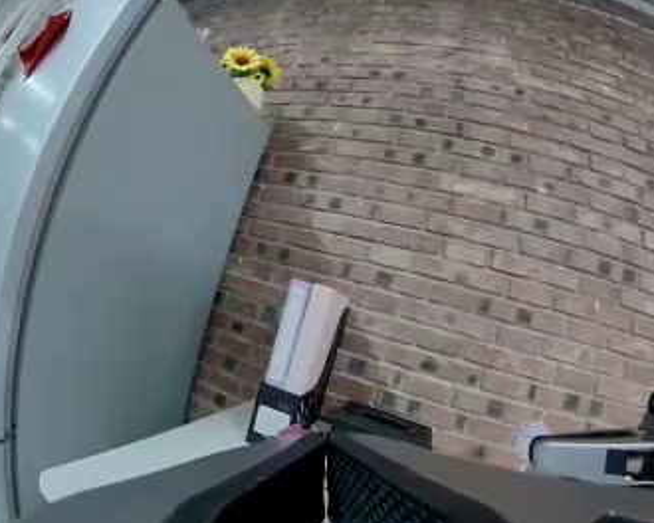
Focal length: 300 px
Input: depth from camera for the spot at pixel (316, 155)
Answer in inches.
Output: 35.4 in.
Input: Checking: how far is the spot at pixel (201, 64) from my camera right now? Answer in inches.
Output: 21.8 in.
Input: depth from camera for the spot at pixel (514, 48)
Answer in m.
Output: 0.800 m.
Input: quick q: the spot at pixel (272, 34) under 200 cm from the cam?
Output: Yes.
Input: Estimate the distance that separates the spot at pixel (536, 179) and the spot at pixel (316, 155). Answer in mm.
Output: 635 mm.
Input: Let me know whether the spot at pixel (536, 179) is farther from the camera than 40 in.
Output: No.
